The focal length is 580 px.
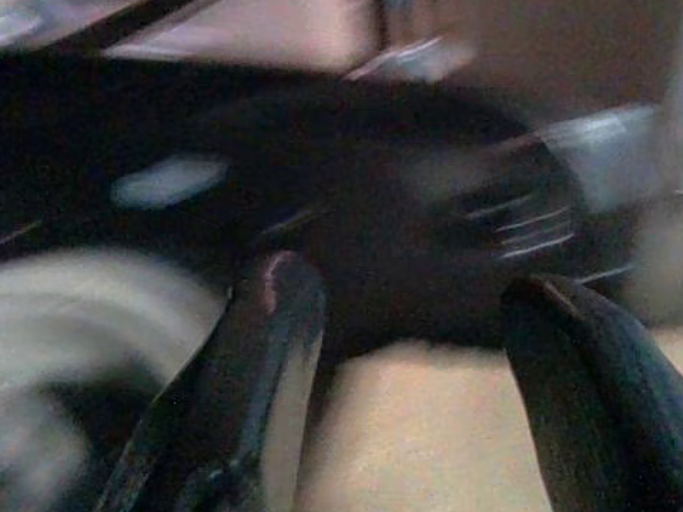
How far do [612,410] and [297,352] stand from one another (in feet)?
0.13

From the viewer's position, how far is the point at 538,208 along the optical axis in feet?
0.80

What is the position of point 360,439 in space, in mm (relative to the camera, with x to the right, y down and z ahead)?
(7, 64, 204)

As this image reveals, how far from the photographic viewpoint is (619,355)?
70 mm

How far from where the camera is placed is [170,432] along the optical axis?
64 mm

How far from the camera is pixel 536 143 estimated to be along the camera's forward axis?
245mm

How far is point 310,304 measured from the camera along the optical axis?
8.8cm

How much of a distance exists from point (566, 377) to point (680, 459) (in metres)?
0.02

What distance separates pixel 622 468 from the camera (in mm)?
62

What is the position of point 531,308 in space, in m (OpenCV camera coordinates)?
(0.030, 0.008, 0.091)

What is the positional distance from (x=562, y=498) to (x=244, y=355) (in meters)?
0.05

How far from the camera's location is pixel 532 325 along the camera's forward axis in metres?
0.09

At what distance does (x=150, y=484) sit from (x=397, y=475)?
0.14 meters

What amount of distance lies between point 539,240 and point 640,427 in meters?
0.19

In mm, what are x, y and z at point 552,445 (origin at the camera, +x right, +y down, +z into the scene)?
(30, 27, 82)

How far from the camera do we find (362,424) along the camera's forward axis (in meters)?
0.21

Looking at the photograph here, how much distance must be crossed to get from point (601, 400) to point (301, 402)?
1.47 inches

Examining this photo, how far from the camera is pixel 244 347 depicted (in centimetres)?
7.2
